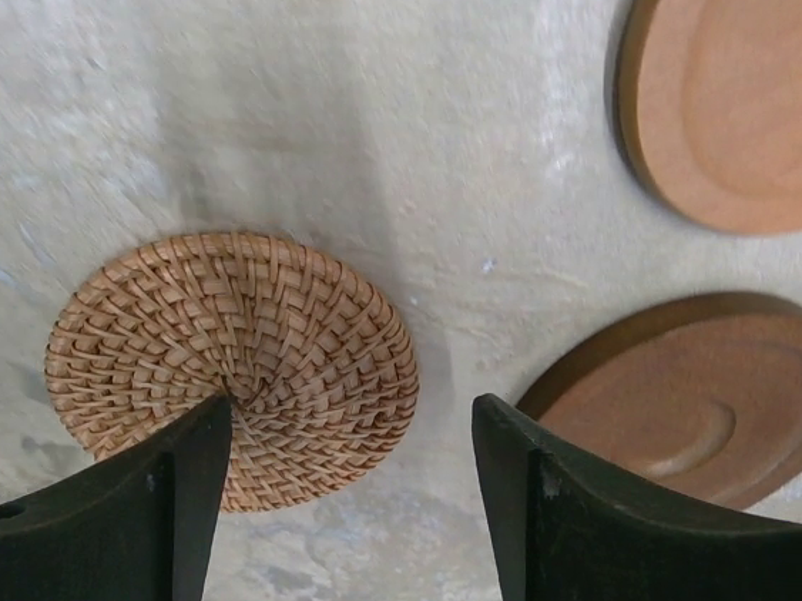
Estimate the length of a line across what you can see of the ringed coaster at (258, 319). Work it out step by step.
True size ≈ 9.5 cm
Opposite edges: (70, 300), (403, 433)
Size in pixels = √((403 - 70)² + (433 - 300)²) = 359 px
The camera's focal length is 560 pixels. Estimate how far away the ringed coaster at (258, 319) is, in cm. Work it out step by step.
Distance from the camera = focal length × true size / size in pixels = 560 × 9.5 / 359 = 14.8 cm
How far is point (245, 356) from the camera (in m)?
0.14
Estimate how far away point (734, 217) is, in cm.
13.0
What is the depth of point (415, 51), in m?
0.11
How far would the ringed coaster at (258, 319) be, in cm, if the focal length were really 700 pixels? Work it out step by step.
Distance from the camera = focal length × true size / size in pixels = 700 × 9.5 / 359 = 18.5 cm
